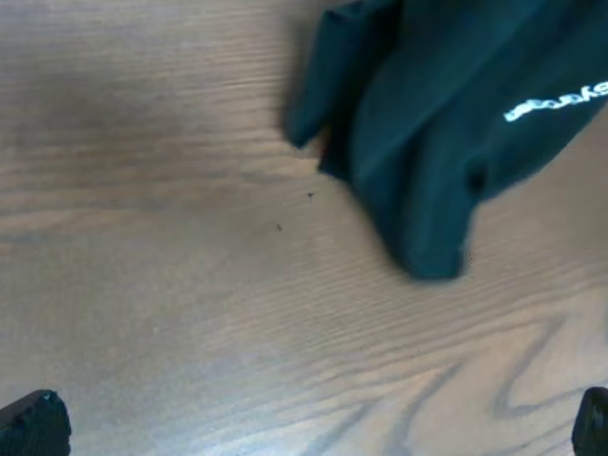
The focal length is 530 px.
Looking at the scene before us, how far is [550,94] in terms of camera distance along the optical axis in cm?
33.7

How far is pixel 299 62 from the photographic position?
0.455m

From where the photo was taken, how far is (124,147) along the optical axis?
1.274 ft

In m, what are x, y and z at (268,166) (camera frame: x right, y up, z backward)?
(-0.028, 0.049, -0.417)

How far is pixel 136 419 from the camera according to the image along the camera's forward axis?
33.7cm

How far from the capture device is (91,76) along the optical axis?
39.7 cm

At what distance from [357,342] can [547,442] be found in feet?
0.589

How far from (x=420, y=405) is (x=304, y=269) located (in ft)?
0.443

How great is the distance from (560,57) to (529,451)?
298 millimetres

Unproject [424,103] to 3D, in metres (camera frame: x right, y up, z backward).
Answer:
(0.080, 0.082, -0.344)

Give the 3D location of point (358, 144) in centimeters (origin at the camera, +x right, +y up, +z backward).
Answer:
(4.1, 6.2, -39.0)

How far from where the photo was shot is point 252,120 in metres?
0.425

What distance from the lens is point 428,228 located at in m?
0.405

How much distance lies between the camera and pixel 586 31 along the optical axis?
11.91 inches

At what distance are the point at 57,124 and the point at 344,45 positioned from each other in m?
0.217

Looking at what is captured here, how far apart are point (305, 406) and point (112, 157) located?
22.8cm

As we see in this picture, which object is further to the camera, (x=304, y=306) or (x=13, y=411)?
(x=304, y=306)

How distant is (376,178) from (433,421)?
0.191 meters

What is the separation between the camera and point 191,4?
44.1cm

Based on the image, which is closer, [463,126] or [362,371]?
[463,126]

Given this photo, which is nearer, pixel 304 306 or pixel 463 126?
pixel 463 126

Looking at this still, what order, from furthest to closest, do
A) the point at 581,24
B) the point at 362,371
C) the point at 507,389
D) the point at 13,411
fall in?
the point at 507,389 > the point at 362,371 > the point at 581,24 > the point at 13,411

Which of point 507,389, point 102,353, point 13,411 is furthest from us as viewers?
point 507,389
